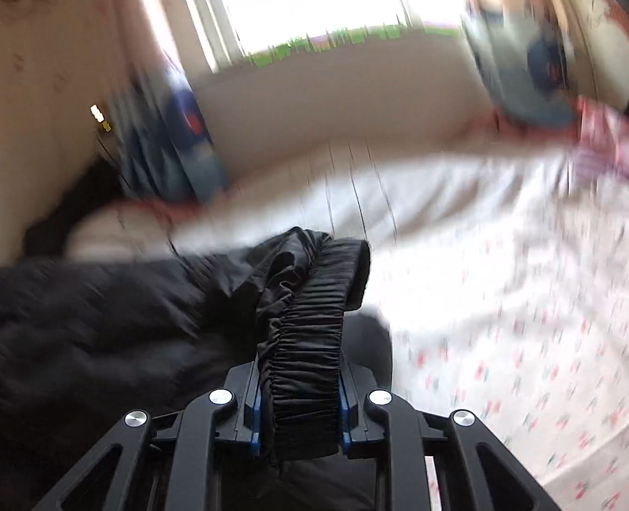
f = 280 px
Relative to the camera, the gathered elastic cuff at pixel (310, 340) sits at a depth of 92 millimeters.
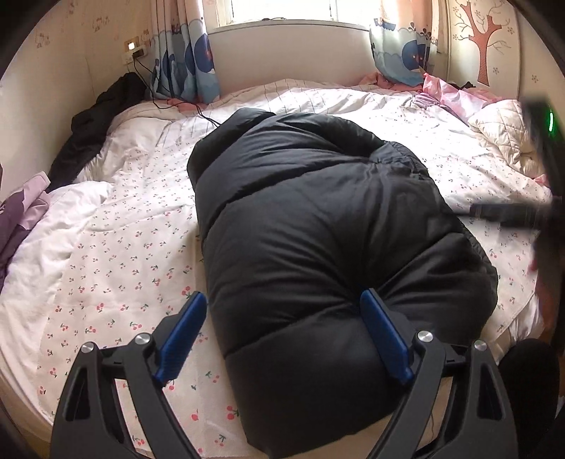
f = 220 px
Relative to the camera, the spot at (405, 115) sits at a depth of 661 millimeters.
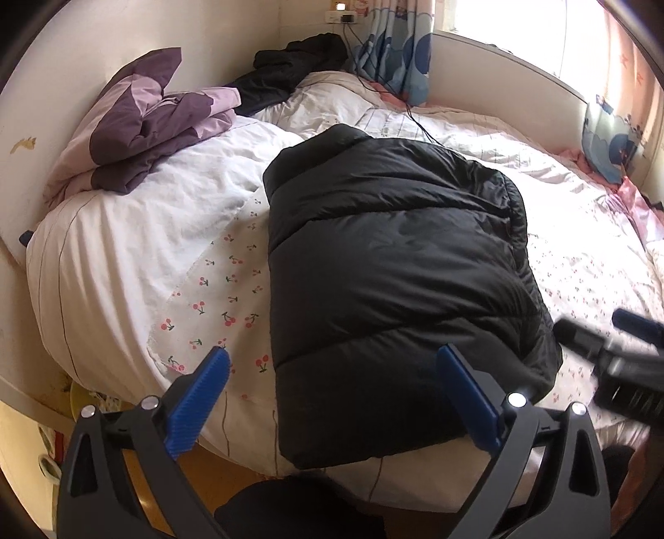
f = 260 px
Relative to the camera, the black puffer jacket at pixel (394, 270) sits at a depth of 157 millimeters.
